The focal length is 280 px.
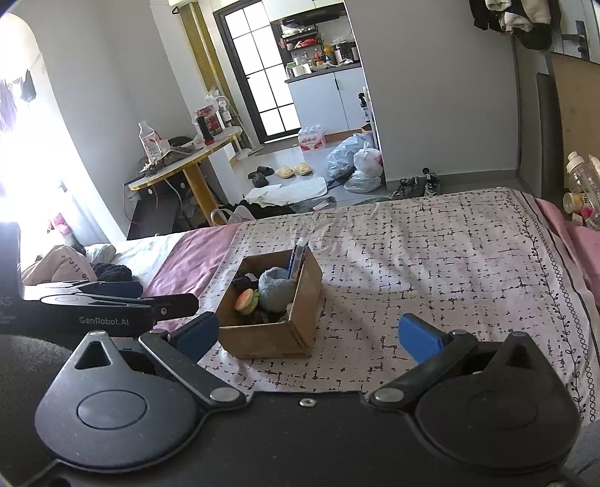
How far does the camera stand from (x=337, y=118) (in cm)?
266.9

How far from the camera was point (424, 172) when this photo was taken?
1.60 meters

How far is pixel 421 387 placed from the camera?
57mm

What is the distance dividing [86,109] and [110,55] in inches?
18.97

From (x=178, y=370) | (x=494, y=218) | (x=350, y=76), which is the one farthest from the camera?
(x=350, y=76)

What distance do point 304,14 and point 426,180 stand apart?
218.0 cm

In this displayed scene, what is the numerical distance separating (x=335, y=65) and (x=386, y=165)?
1.61 metres

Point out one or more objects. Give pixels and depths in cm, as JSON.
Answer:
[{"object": "box", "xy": [270, 338], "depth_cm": 42.5}]

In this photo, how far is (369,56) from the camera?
125.3cm

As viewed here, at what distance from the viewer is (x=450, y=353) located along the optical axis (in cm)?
7.2

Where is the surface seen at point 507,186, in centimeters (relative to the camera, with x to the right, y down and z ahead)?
(126.8, -38.3, 141.1)

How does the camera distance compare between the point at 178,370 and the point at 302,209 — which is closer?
the point at 178,370

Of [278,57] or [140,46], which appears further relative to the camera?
[278,57]

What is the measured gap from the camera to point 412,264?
1.897 ft

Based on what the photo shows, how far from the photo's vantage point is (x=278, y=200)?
2028mm

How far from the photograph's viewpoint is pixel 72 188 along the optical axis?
153.8 cm

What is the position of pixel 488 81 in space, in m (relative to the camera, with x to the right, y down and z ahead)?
(1.041, -0.951, 1.145)

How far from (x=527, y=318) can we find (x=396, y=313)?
25.1cm
